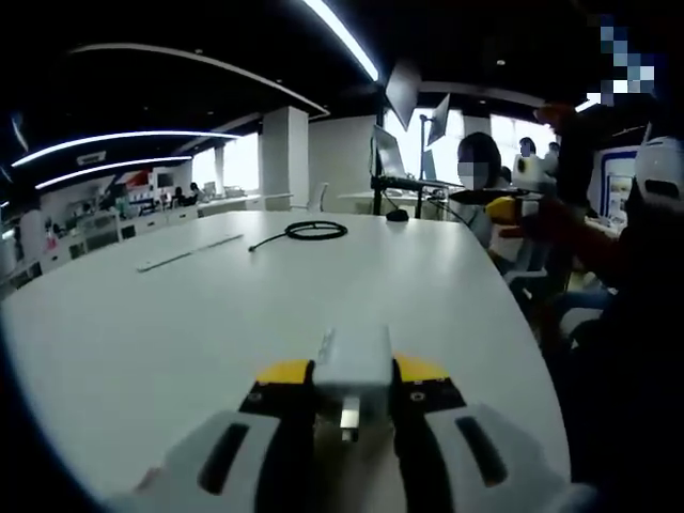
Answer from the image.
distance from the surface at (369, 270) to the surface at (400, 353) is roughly seventeen centimetres
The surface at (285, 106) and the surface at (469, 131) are three hundred eighty-eight centimetres apart.
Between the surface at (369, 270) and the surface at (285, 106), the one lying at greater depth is the surface at (285, 106).
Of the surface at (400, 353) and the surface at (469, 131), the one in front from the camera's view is the surface at (400, 353).
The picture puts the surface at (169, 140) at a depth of four hundred six centimetres.
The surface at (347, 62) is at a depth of two hundred forty-nine centimetres.
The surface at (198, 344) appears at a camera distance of fifteen centimetres.
